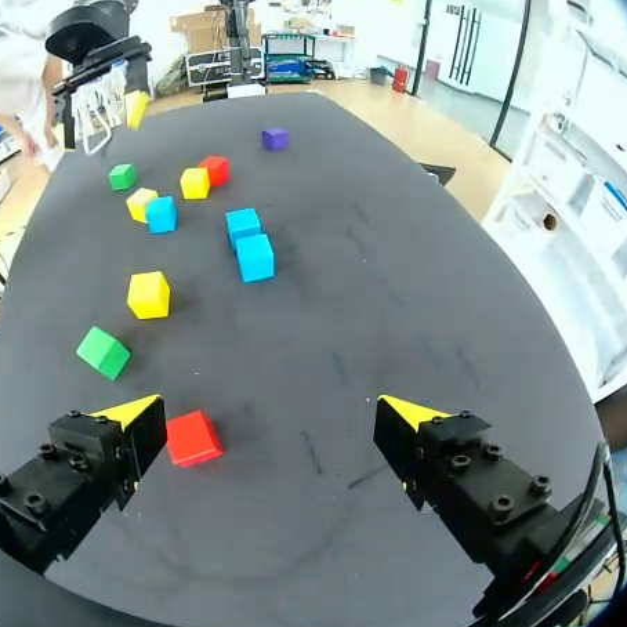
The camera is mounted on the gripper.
Would you mind estimating how wide the blue cube located at <254, 253> is (cm)?
Somewhere near 3.2 cm.
Which is closest to the camera between the red cube located at <194, 445> and the blue cube located at <254, 253>?
The closer one is the red cube.
The green cube located at <98, 350> is how far from the camera (cm)?
Looks like 19.8 cm.
